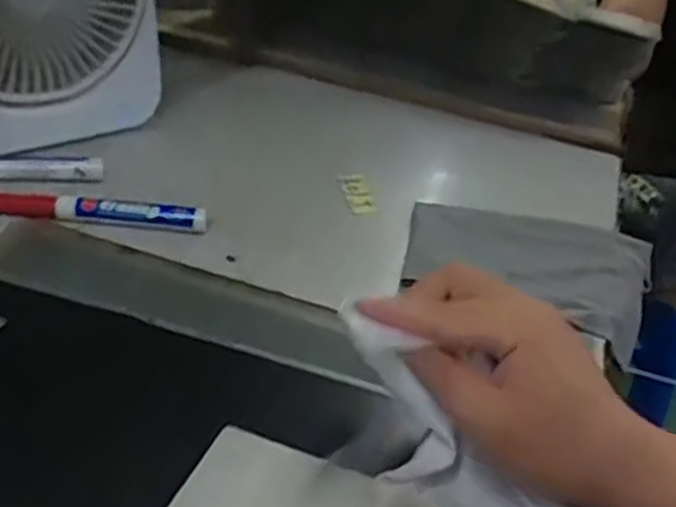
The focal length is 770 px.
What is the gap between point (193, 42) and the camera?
83.7 centimetres

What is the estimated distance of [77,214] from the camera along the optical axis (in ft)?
1.704

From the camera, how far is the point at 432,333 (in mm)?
359

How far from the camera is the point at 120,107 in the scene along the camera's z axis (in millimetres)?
621

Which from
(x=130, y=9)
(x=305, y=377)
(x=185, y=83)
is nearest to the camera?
(x=305, y=377)

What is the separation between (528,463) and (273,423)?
17.0cm

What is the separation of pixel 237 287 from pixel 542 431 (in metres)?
0.222

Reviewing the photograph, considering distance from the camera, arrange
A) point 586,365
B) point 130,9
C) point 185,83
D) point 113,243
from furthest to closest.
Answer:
point 185,83 > point 130,9 > point 113,243 > point 586,365

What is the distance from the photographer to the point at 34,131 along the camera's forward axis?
22.95 inches

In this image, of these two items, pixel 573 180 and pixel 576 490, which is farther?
pixel 573 180

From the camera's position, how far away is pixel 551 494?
347 mm

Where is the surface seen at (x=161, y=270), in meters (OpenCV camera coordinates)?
(-0.113, 0.011, 0.493)

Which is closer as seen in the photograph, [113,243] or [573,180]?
[113,243]

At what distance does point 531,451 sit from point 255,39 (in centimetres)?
56.7

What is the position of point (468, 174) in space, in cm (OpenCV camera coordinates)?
(13.8, -8.3, 80.9)

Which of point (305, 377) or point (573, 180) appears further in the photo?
point (573, 180)

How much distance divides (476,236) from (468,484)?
0.240m

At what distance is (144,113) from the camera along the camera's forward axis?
2.097 feet

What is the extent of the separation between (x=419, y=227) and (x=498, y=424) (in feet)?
0.755

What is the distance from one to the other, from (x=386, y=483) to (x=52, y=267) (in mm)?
258

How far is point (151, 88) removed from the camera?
633mm

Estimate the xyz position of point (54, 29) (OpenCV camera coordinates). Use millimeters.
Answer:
(-206, -163, 562)

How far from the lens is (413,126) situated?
786 mm
